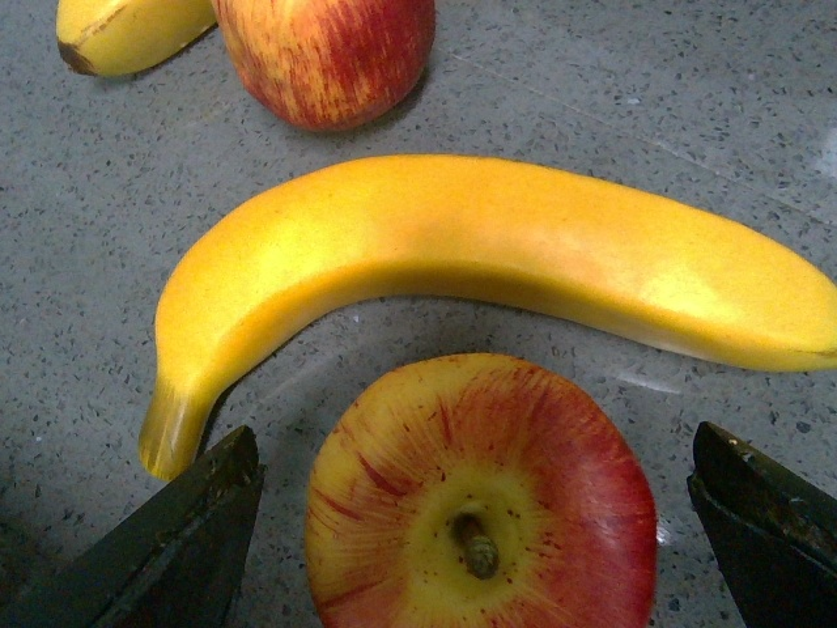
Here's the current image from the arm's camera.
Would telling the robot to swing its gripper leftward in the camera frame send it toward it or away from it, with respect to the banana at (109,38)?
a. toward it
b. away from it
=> a
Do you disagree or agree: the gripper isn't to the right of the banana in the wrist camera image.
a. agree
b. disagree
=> b
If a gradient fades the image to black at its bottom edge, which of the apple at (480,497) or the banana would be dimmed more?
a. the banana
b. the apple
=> b
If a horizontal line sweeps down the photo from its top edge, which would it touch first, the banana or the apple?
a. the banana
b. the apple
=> a
